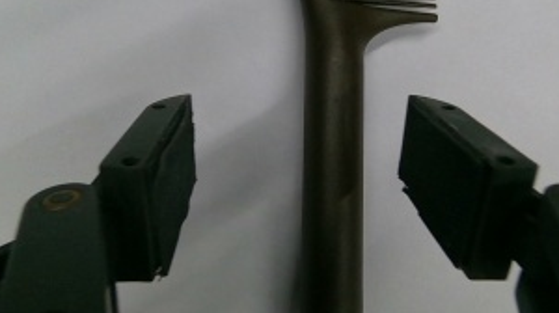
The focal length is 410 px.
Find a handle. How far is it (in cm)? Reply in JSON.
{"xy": [336, 47], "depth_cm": 12.5}
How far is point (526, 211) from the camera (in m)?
0.07
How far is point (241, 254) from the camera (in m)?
0.13
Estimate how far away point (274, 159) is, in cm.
13.6
